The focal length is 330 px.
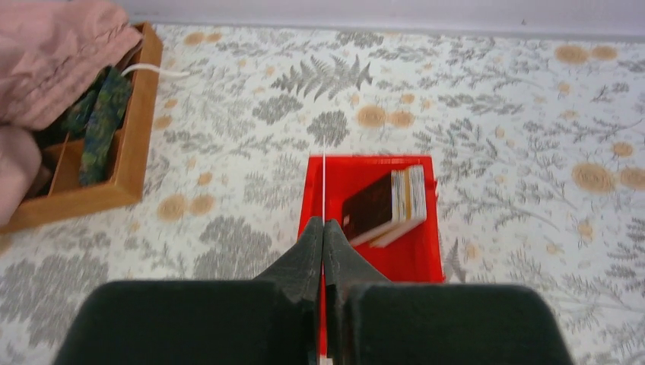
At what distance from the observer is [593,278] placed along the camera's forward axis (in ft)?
1.014

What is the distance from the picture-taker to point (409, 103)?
1.480 ft

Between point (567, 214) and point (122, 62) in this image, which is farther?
point (122, 62)

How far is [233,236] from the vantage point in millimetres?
387

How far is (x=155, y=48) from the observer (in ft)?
1.874

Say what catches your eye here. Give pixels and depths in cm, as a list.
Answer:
- white card (324, 179): 32.5 cm
- binned credit cards (384, 207): 31.1 cm

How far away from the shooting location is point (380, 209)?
315mm

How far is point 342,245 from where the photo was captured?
10.7cm

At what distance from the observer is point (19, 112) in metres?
0.398

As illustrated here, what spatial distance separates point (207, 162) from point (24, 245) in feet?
0.845

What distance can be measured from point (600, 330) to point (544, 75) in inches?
12.64

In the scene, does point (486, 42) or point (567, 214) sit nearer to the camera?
point (567, 214)

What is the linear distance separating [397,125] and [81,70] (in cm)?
43.6

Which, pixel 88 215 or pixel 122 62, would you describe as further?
pixel 122 62

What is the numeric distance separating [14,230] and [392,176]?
499 mm

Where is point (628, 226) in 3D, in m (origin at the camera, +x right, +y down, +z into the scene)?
(0.305, 0.040, 0.328)

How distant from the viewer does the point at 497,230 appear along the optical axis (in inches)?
13.61

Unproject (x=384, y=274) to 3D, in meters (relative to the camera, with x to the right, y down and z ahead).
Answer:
(0.060, 0.090, 0.335)
